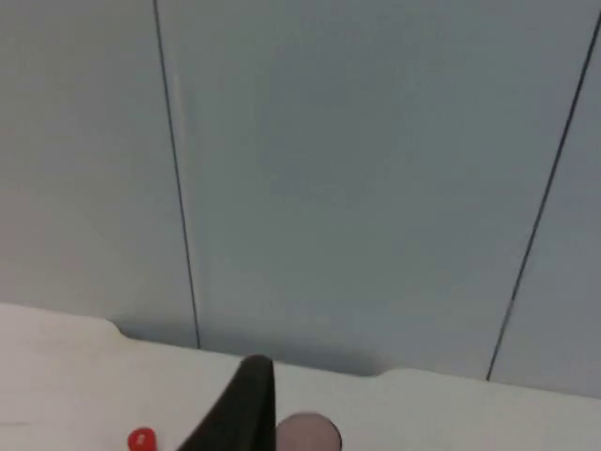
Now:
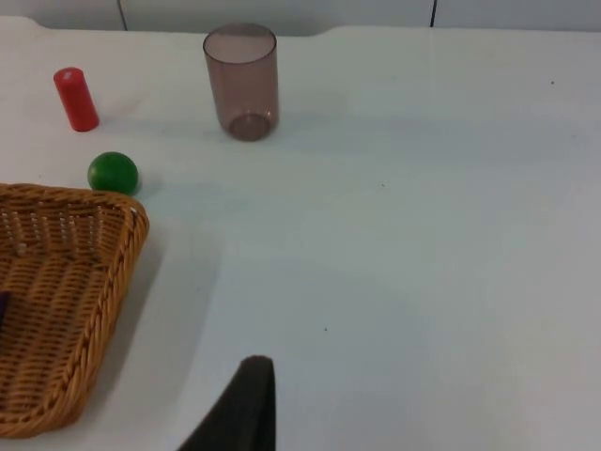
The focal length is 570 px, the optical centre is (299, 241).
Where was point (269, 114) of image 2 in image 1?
out of view
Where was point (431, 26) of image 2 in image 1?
[488, 380]
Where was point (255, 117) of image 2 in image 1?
out of view
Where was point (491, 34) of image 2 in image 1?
[546, 396]
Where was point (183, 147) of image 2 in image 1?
out of view
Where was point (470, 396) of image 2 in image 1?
out of view
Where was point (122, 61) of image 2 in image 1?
[191, 389]
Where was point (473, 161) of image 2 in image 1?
out of view
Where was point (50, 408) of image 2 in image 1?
out of view
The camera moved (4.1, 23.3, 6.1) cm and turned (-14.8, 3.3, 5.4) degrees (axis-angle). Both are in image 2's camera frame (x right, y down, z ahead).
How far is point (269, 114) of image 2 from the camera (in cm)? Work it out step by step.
In image 1: out of view, so can't triangulate
Depth by eye ~ 58.5 cm
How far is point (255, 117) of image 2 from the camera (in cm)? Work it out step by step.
In image 1: out of view, so can't triangulate
Depth by eye ~ 57.8 cm
